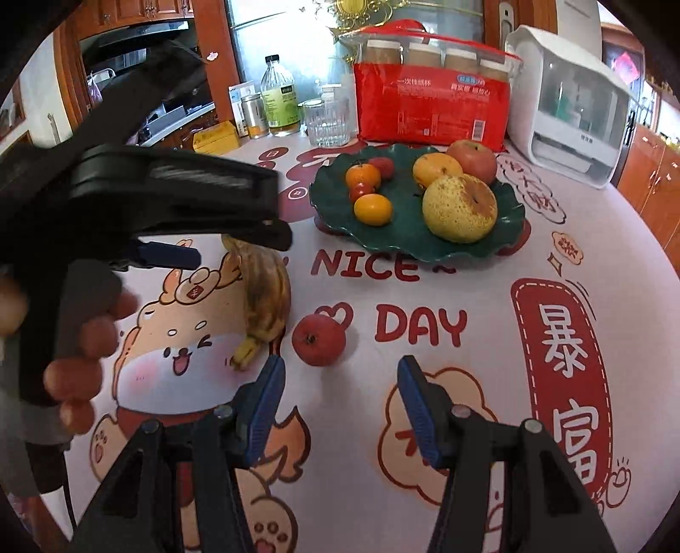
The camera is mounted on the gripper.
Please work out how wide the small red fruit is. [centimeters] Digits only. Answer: 3.2
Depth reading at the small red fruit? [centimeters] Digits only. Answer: 15.3
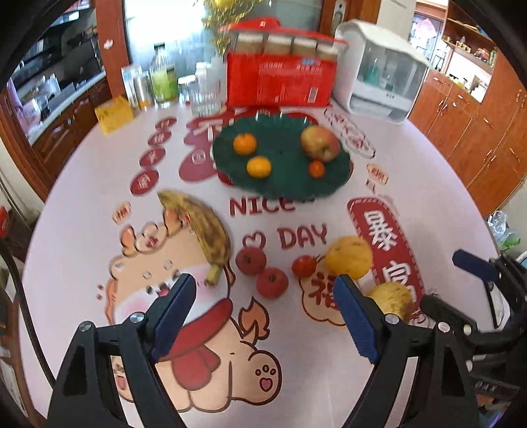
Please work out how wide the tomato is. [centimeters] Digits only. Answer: 3.0
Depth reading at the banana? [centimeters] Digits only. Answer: 22.6
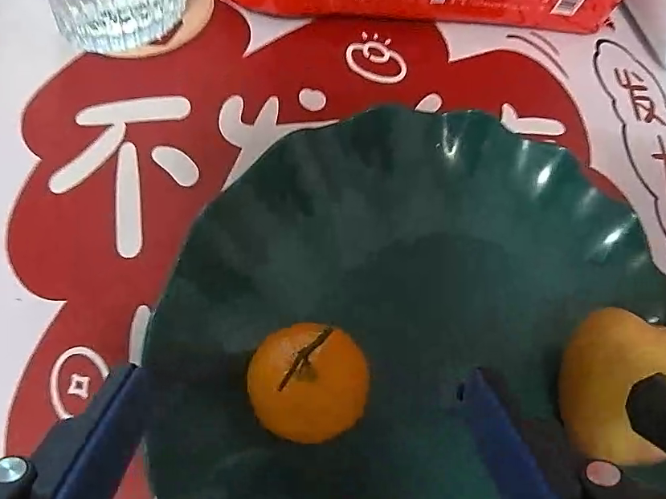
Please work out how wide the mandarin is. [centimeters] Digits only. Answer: 3.9
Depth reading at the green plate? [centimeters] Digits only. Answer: 20.3
